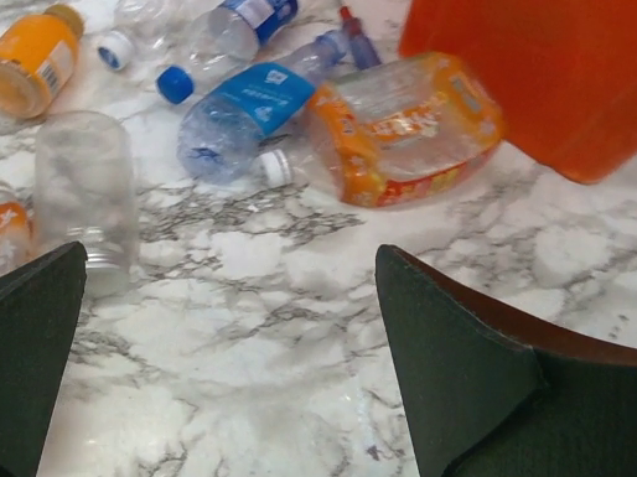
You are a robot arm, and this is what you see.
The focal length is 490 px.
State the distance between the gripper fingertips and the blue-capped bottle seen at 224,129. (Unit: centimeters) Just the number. 25.8
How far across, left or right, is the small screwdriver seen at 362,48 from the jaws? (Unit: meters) 0.118 to the right
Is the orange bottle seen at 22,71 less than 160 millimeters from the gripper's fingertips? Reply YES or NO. NO
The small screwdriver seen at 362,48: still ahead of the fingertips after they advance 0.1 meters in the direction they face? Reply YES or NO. YES
